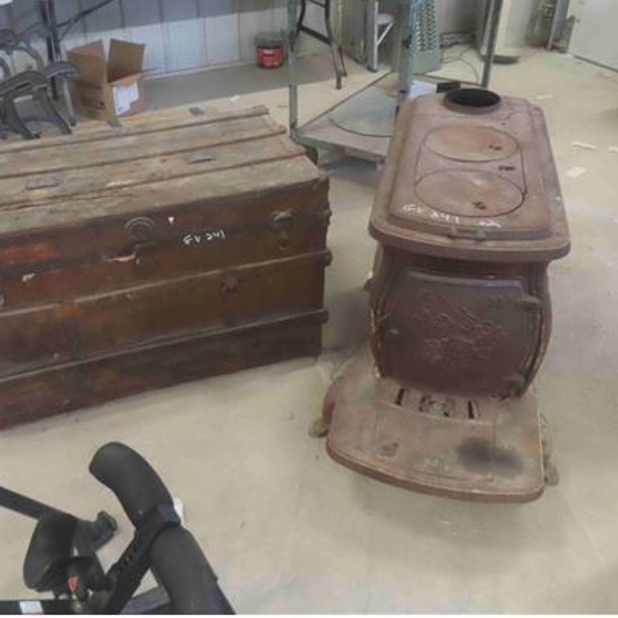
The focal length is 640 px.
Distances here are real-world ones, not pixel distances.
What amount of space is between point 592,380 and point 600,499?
419mm

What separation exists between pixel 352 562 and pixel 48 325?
94 centimetres

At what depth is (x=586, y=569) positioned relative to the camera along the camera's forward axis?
1490 mm

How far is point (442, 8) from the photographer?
4439mm

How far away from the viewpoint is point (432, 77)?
3596 millimetres

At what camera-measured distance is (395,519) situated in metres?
1.58

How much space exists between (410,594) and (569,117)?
114 inches

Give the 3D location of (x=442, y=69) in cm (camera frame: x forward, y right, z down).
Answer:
(409, 85, -152)

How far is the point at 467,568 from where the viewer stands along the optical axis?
4.87ft

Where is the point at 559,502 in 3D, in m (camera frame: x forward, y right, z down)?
(1.63, 0.60, 0.46)

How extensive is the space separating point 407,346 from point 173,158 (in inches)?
32.2

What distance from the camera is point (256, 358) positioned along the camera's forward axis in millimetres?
1923

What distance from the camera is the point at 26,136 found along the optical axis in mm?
2591

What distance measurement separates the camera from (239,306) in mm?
1807

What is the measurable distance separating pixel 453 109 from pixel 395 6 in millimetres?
806

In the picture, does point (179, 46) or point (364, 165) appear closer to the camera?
point (364, 165)

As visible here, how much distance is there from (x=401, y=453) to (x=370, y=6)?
315 cm

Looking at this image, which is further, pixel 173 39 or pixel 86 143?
pixel 173 39

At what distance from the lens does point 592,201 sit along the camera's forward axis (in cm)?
278

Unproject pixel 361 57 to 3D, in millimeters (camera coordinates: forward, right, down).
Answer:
(4187, 347, -1658)

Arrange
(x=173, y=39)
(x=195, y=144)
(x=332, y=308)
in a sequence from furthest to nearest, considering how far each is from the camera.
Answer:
1. (x=173, y=39)
2. (x=332, y=308)
3. (x=195, y=144)

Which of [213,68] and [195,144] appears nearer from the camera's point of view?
[195,144]

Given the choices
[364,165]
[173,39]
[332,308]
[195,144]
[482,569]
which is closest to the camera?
[482,569]
